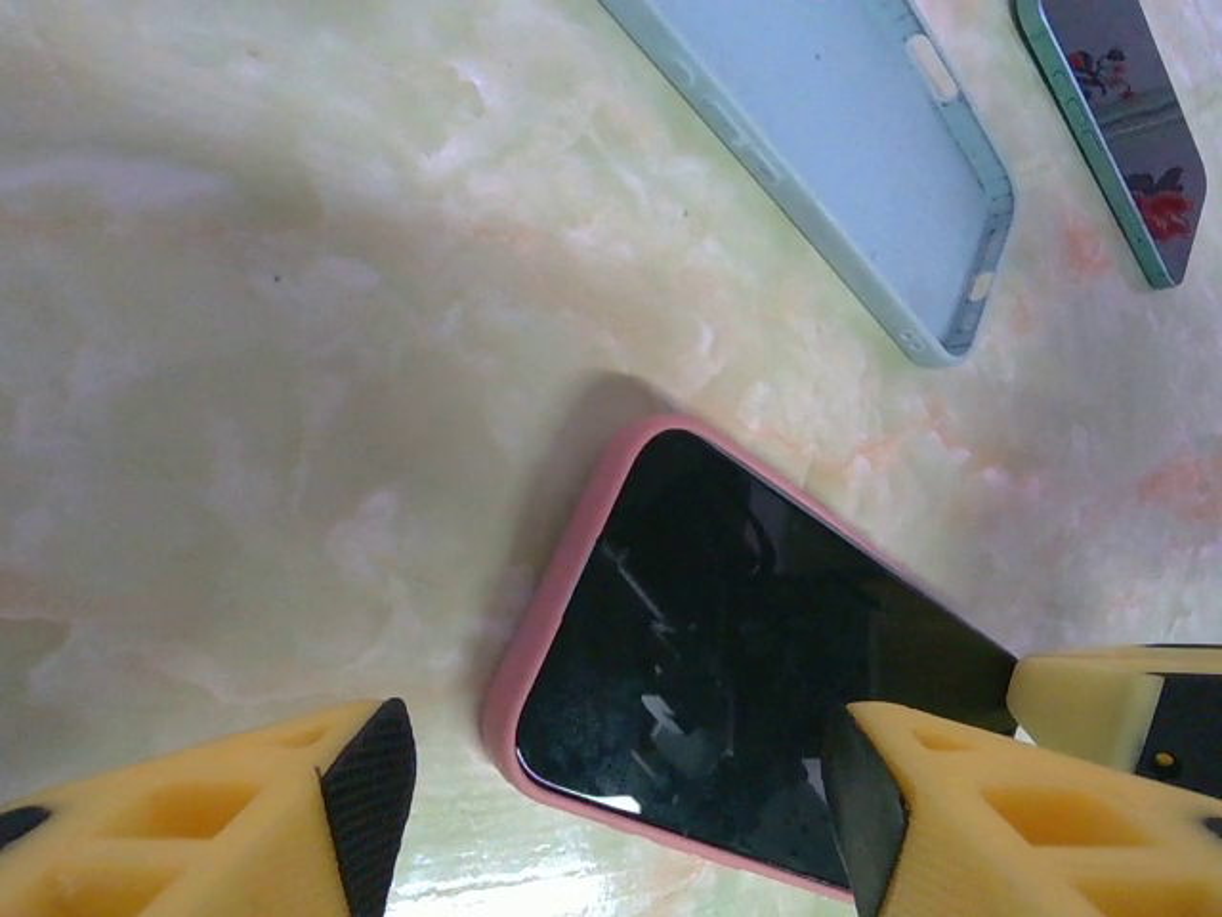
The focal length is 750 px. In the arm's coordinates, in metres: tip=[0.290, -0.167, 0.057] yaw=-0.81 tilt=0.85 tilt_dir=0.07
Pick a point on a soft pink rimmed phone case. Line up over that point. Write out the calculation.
Soft pink rimmed phone case: pixel (552, 585)
Where the gripper would land: (471, 649)
Error right in the picture ≈ 0.010 m
Error up in the picture ≈ 0.012 m
Picture right, in the arm's axes = (cos(yaw), sin(yaw)) = (cos(-0.81), sin(-0.81)) = (0.689, -0.724)
Picture up, in the arm's axes = (-sin(yaw), cos(yaw)) = (0.724, 0.689)
Move = error right * picture right + error up * picture up = 0.010 * (0.689, -0.724) + 0.012 * (0.724, 0.689) = (0.016, 0.001) m
Goal = tip + move = (0.290, -0.167) + (0.016, 0.001) = (0.306, -0.166) m
Length of the move = sqrt(0.016^2 + 0.001^2) = 0.016 m
Already lined up (within 0.02 m)? 0.016 < 0.02, so yes
